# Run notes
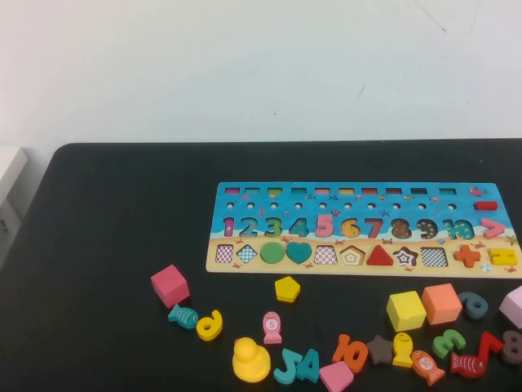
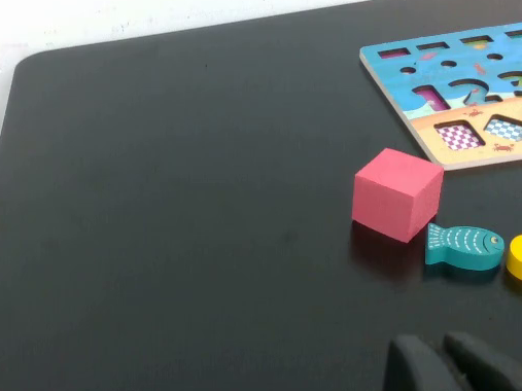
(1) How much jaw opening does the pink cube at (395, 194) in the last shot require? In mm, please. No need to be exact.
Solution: 47 mm.
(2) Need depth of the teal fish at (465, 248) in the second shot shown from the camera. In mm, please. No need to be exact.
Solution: 301 mm.
